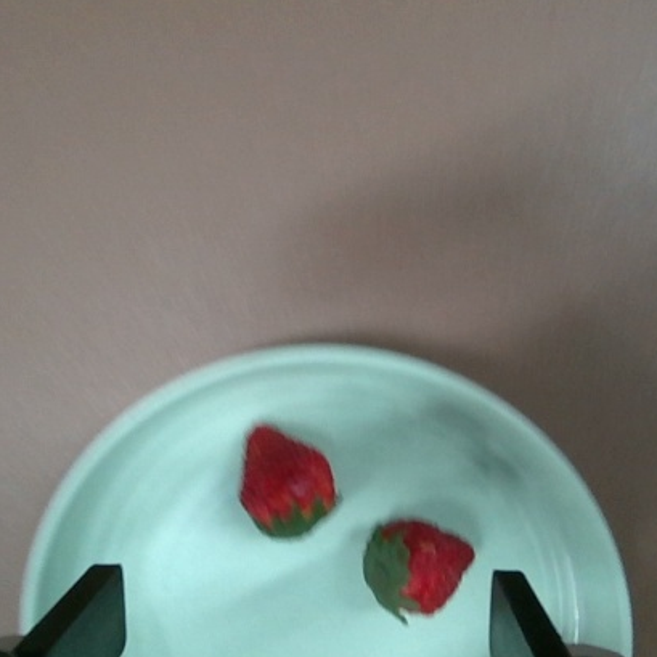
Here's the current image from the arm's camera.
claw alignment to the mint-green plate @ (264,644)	Left by 2.0 cm; down by 4.2 cm.
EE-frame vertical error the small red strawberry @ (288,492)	Up by 2.1 cm.
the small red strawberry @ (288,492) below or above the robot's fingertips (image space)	Above.
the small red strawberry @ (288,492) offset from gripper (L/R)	Left by 0.9 cm.
